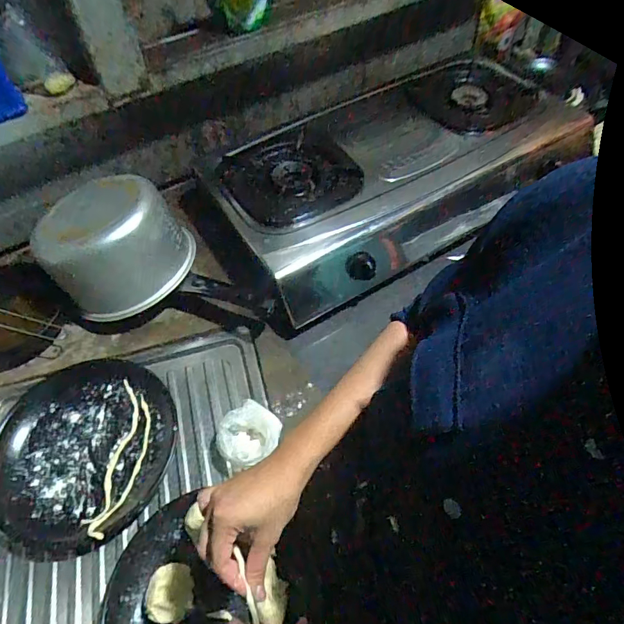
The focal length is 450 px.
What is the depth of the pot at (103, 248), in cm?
75.4
